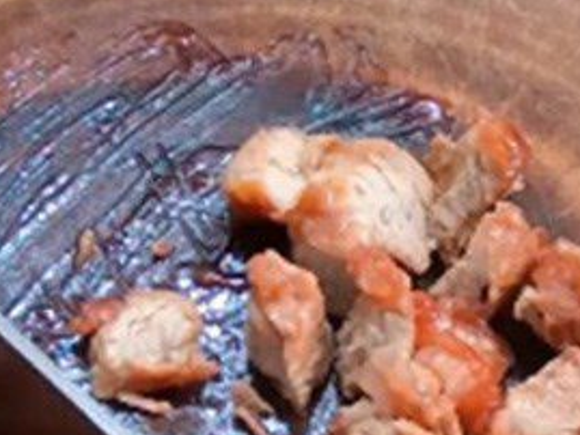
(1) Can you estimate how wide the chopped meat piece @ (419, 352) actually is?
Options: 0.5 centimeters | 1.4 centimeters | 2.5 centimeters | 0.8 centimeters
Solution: 2.5 centimeters
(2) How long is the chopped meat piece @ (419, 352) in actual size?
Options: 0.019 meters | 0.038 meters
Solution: 0.038 meters
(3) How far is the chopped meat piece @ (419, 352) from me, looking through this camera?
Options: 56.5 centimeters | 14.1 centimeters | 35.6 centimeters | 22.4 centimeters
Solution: 56.5 centimeters
